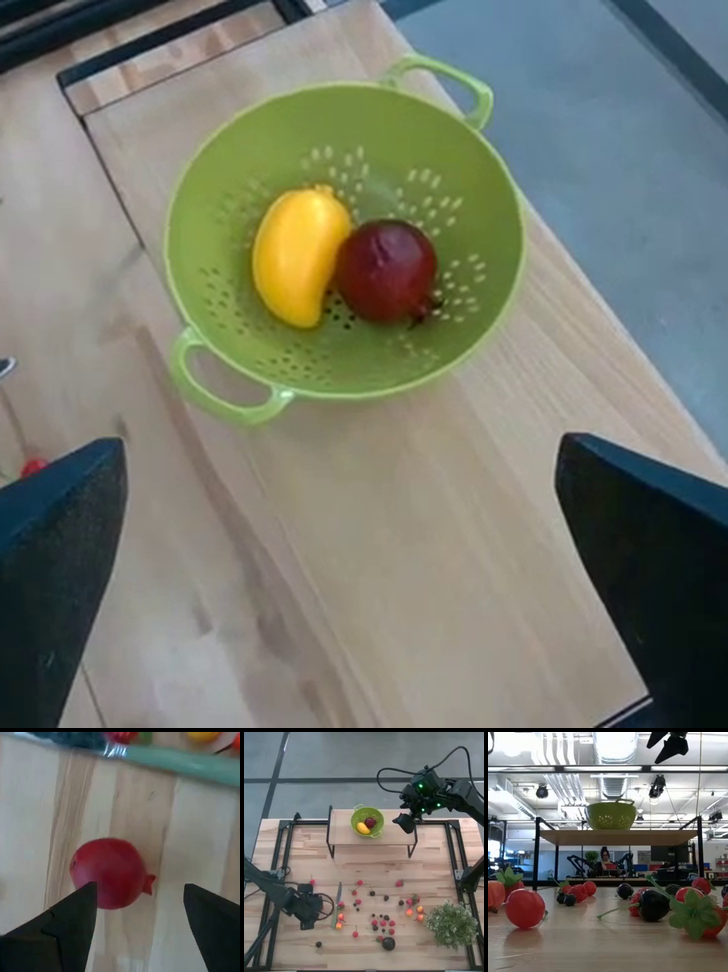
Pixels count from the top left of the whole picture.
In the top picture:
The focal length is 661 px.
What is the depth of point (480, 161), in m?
0.290
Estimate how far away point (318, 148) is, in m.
0.324
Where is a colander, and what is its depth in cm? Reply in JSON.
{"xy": [340, 241], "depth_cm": 31.1}
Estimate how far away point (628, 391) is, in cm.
31.6
